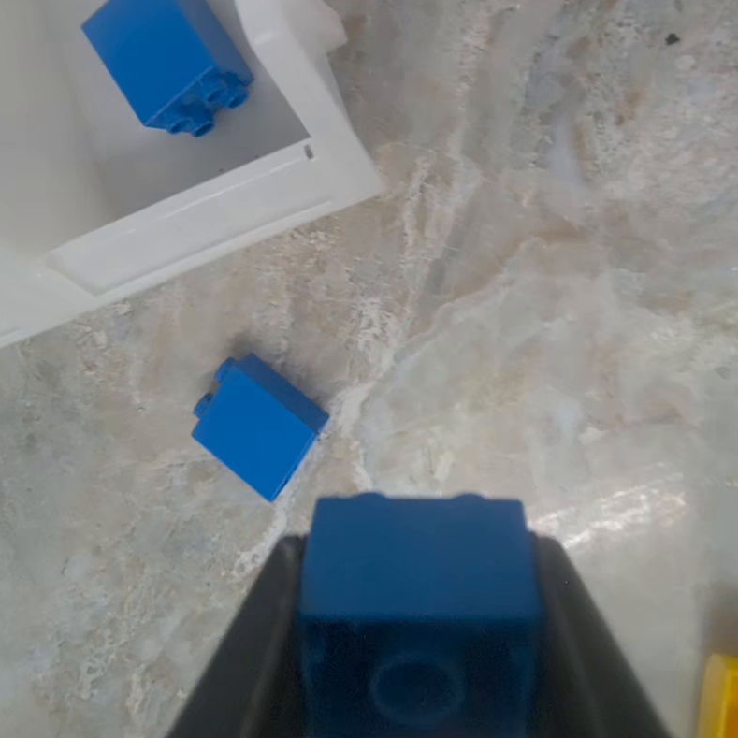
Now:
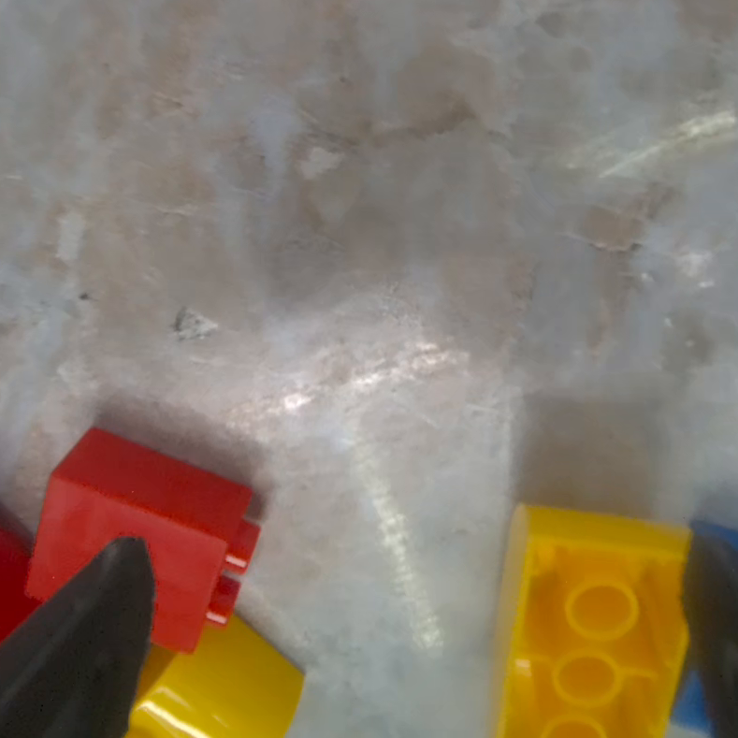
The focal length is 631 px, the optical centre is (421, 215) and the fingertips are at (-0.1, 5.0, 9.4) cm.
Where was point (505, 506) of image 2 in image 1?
[698, 656]
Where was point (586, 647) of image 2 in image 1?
out of view
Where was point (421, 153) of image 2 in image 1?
[650, 434]
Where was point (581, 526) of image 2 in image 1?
out of view
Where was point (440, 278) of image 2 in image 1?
[658, 505]
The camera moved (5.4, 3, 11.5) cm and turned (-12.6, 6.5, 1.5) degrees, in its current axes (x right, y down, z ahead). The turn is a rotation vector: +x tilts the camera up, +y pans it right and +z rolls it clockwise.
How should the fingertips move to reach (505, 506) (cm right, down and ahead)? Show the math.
Same point in image 1: (698, 656)
Lens distortion: small
With the camera's turn undone = (698, 656) rotated by (12.6, -6.5, -1.5) degrees = (599, 457)
Shift in x = 599 - 505 = 94 px
Pixels from centre = 599 - 421 = 178 px
Depth = (focal length * move right - pixels from centre * move ahead) / shift = (631 * 5.4 - 178 * 11.5) / 94 = (3407.4 - 2047) / 94 = 1360.4 / 94 = 14.5 cm
Right of the camera ~ 2.0 cm
Down from the camera ~ 6.3 cm
From the fingertips = (right, down, depth) - fingertips = (2.0, 6.3, 14.5) - (-0.1, 5.0, 9.4) = (2.1, 1.3, 5.1) cm
Between the fingers? no
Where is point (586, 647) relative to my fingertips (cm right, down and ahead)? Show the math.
Same point in image 1: out of view, so can't triangulate
Depth ~ 12.0 cm
Right of the camera ~ 3.2 cm
Down from the camera ~ 7.7 cm
From the fingertips = (right, down, depth) - fingertips = (3.2, 7.7, 12.0) - (-0.1, 5.0, 9.4) = (3.3, 2.7, 2.6) cm
Between the fingers? no
